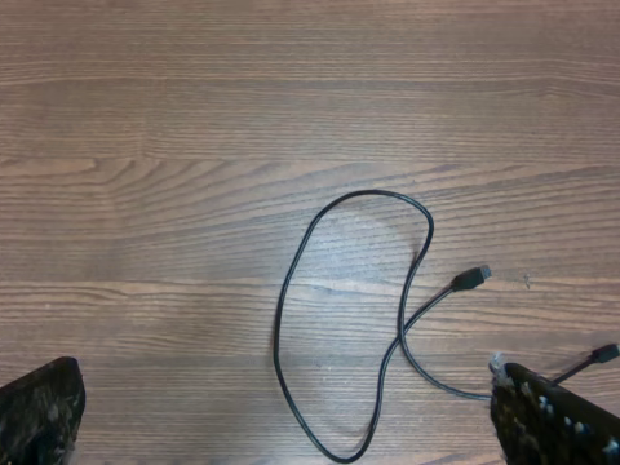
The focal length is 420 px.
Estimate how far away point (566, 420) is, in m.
0.072
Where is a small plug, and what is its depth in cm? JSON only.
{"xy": [473, 277], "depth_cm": 41.6}
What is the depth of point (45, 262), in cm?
40.2
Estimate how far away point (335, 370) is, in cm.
39.8
